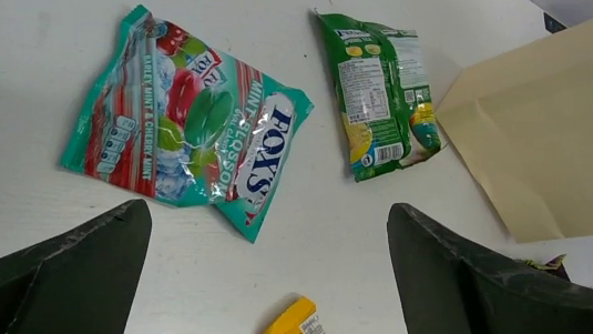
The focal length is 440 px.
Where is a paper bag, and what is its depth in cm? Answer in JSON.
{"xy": [542, 120], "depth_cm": 43.8}
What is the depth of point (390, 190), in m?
0.451
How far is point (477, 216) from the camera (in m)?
0.528
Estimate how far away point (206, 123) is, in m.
0.317
